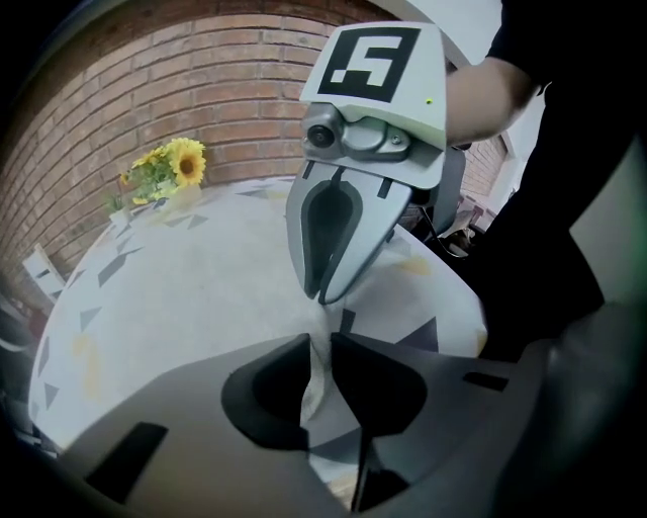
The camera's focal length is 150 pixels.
viewer distance to pixel [335, 191]:
12 cm
which nearer pixel [227, 140] vs pixel [256, 217]:
pixel [256, 217]
further back: pixel [442, 264] or pixel [429, 347]:
pixel [442, 264]
farther target (pixel [341, 307], pixel [414, 217]):
pixel [414, 217]
